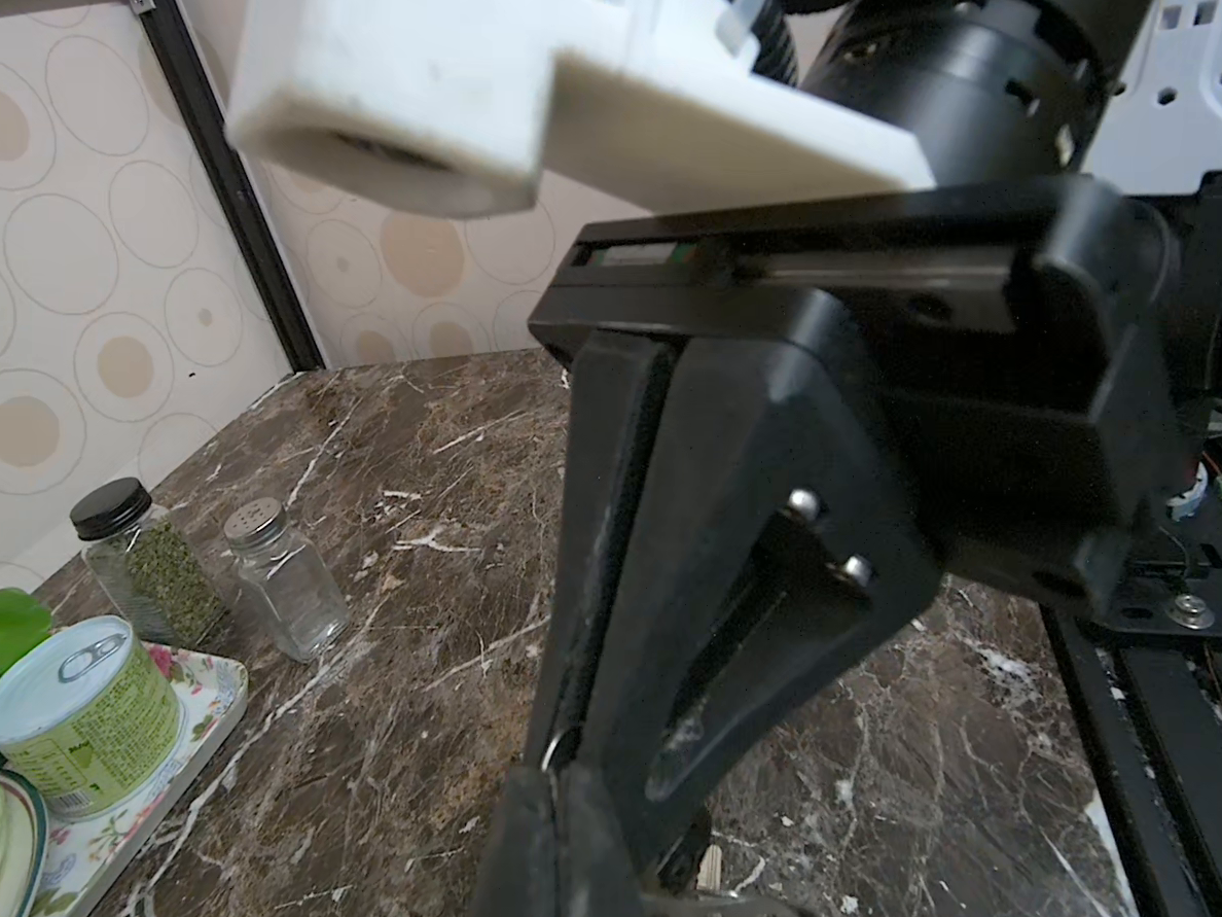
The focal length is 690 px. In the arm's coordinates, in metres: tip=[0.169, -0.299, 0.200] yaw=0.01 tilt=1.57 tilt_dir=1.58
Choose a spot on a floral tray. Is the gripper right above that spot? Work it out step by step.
Floral tray: pixel (96, 846)
Going straight down, the gripper lands: below the image
Error right in the image ≈ -0.275 m
Error up in the image ≈ 0.155 m
Image right, in the arm's axes = (cos(yaw), sin(yaw)) = (cos(0.01), sin(0.01)) = (1.000, 0.010)
Image up, in the arm's axes = (-sin(yaw), cos(yaw)) = (-0.010, 1.000)
Move = error right * image right + error up * image up = -0.275 * (1.000, 0.010) + 0.155 * (-0.010, 1.000) = (-0.277, 0.152) m
Goal = tip + move = (0.169, -0.299) + (-0.277, 0.152) = (-0.108, -0.147) m
Length of the move = sqrt((-0.277)^2 + 0.152^2) = 0.316 m
Lined up (within 0.02 m)? 0.316 >= 0.02, so no
